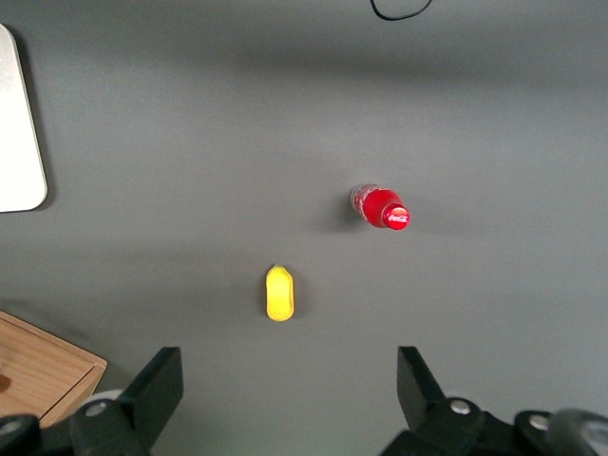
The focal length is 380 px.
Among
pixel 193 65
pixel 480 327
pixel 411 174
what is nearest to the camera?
pixel 193 65

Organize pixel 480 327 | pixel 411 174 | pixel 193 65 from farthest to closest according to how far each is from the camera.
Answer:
pixel 480 327, pixel 411 174, pixel 193 65

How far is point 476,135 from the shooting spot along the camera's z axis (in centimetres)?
59.0

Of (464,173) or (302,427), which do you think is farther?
(302,427)

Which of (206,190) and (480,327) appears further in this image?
(480,327)

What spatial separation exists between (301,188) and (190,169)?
6.81 inches

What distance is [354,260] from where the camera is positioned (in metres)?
0.620

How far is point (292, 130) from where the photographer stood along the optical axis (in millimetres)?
576

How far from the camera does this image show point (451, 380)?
0.697 m

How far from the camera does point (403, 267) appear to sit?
626 mm

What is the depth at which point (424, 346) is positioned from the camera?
68.7 cm

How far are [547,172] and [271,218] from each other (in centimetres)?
44.7

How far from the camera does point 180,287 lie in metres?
0.616

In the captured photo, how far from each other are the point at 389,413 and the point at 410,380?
65.5cm

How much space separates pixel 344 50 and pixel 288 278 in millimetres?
352

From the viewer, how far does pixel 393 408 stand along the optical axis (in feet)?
2.324

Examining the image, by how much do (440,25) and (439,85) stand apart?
0.084m

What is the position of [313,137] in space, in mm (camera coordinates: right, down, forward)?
(6, -135, 579)

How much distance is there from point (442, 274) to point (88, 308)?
58.4cm

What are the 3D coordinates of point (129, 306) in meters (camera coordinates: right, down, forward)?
(-0.295, 0.133, 0.620)

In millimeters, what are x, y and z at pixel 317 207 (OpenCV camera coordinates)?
(13, -28, 600)

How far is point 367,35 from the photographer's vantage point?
1.821 feet
